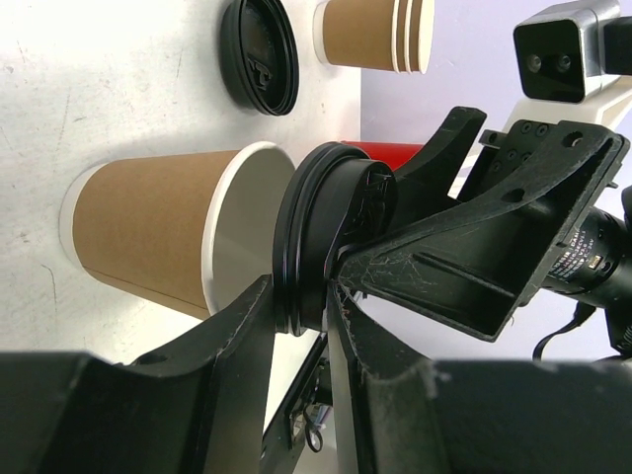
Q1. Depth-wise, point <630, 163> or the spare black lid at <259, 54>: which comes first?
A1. the spare black lid at <259, 54>

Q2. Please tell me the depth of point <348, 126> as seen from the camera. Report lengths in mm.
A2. around 588 mm

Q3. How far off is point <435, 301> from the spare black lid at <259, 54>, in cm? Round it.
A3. around 24 cm

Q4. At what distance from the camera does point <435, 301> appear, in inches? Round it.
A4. around 7 in

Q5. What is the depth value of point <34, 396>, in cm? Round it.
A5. around 3 cm

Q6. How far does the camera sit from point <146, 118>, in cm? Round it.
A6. around 22 cm

